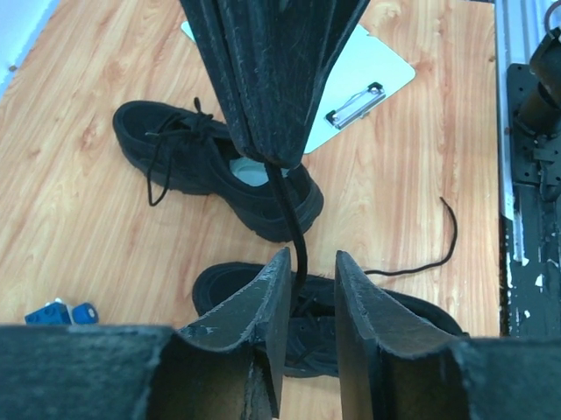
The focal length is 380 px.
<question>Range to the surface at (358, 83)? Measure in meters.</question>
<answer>0.542 m</answer>
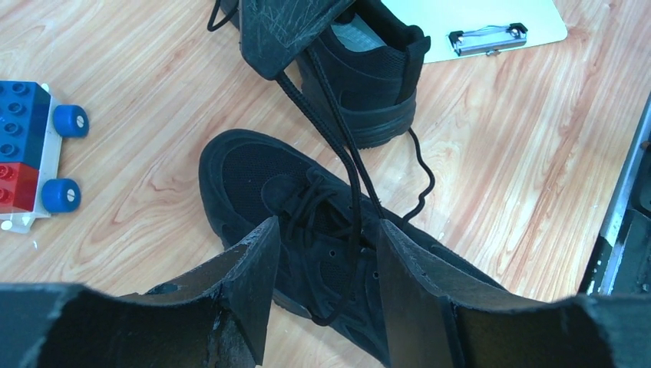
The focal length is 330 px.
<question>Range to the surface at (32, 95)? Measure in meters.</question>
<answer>0.242 m</answer>
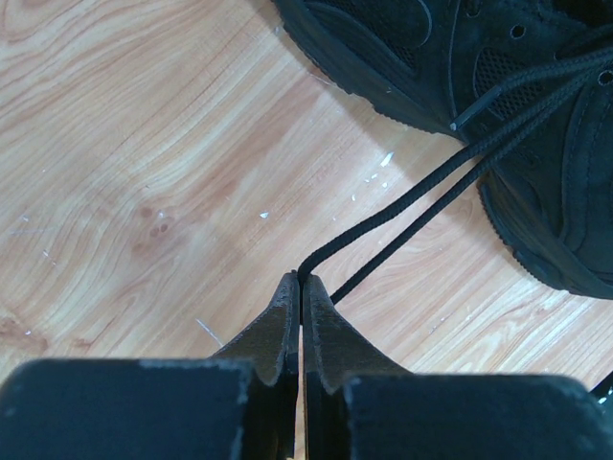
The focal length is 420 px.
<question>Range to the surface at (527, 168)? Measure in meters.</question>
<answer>0.156 m</answer>
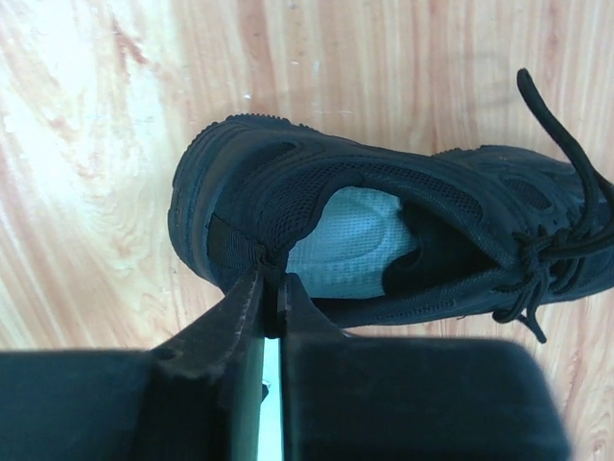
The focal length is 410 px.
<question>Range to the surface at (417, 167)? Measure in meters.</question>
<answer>0.171 m</answer>
